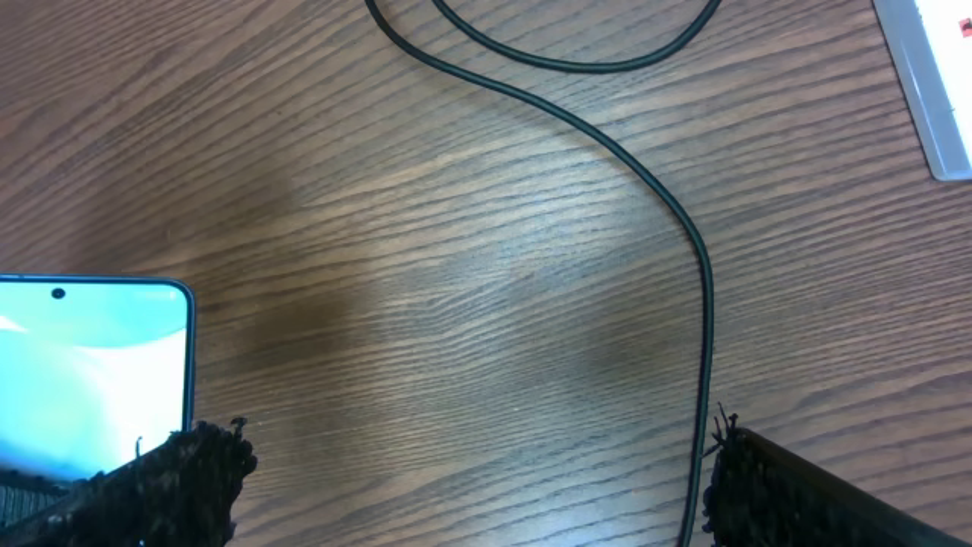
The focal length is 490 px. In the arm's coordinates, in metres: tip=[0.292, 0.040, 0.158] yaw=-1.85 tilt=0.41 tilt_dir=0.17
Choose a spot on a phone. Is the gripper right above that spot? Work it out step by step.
Phone: at (96, 331)
Where the gripper would land: (542, 319)
Offset right in the picture ≈ -0.135 m
Offset up in the picture ≈ 0.011 m, after correcting for the viewing angle (in raw pixels, the point is below the landing spot)
Picture right, in the arm's axes = (cos(yaw), sin(yaw)) = (cos(-1.85), sin(-1.85)) = (-0.276, -0.961)
Picture up, in the arm's axes = (-sin(yaw), cos(yaw)) = (0.961, -0.276)
Move = offset right · picture right + offset up · picture up = -0.135 · (-0.276, -0.961) + 0.011 · (0.961, -0.276) = (0.048, 0.127) m
New position = tip + move = (0.292, 0.040) + (0.048, 0.127) = (0.340, 0.167) m
Distance to move = √(0.048² + 0.127²) = 0.136 m
Lined up (within 0.02 m)? 0.136 ≥ 0.02, so no
